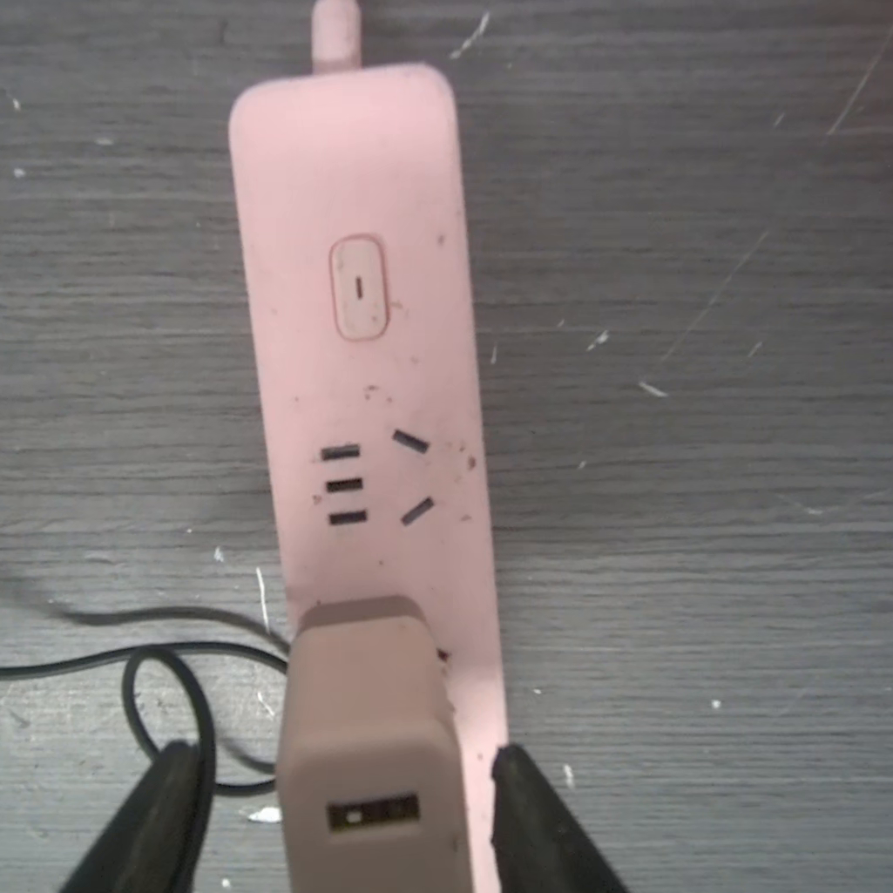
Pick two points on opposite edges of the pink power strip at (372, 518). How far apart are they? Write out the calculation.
Physical size ≈ 4.2 cm
Opposite edges: (278, 528), (489, 506)
Size in the image = √((489 - 278)² + (528 - 506)²) = 212 px
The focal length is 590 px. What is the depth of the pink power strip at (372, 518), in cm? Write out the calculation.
Depth = focal length · physical size / size in the image = 590 · 4.2 / 212 = 11.7 cm
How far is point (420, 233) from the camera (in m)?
0.114
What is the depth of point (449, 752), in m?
0.077
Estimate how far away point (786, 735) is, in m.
0.156
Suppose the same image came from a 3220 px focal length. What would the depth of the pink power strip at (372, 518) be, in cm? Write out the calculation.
Depth = focal length · physical size / size in the image = 3220 · 4.2 / 212 = 63.8 cm
